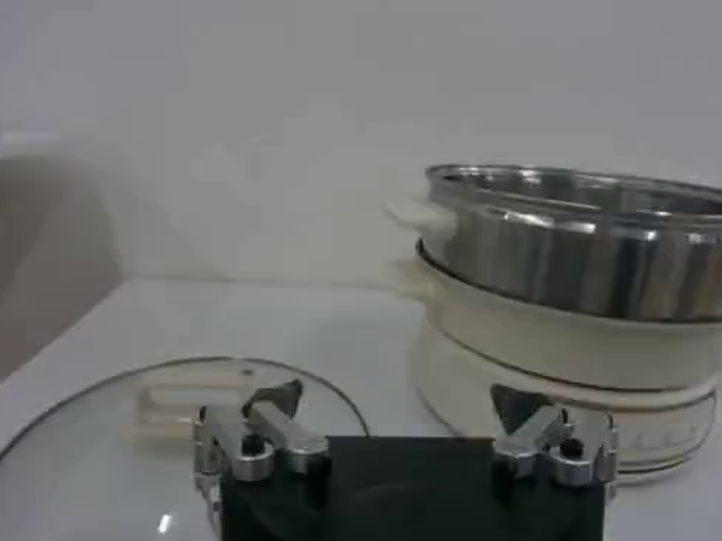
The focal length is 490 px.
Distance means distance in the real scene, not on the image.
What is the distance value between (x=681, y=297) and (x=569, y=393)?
101 mm

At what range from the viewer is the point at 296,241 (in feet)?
2.49

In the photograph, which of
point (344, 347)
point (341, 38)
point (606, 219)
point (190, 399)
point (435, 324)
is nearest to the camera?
point (606, 219)

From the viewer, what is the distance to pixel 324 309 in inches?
27.21

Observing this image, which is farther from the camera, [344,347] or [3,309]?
[3,309]

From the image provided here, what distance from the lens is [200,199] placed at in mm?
737

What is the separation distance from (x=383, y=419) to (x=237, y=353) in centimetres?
20.0

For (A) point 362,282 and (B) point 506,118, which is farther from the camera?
(A) point 362,282

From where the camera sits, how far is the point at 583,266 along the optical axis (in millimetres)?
311

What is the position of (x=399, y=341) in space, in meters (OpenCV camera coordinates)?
(0.049, 0.089, 0.607)

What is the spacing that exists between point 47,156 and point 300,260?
395 mm

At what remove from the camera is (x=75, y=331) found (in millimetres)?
598

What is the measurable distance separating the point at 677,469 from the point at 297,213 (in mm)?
562

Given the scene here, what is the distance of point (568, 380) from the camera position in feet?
1.15

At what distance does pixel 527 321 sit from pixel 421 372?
0.573 ft

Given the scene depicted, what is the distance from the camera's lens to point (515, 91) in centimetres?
67.9

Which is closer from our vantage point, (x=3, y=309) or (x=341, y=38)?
(x=341, y=38)

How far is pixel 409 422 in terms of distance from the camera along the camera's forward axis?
1.494 ft

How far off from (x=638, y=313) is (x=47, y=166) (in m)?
0.78

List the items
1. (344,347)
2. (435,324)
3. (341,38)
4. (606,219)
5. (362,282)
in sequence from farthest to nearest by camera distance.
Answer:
(362,282), (341,38), (344,347), (435,324), (606,219)

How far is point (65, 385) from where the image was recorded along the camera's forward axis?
1.595 feet

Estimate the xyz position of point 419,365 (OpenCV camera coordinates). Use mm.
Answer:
(63, 100, 510)

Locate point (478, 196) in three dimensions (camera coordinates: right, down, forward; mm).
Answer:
(84, -53, 344)
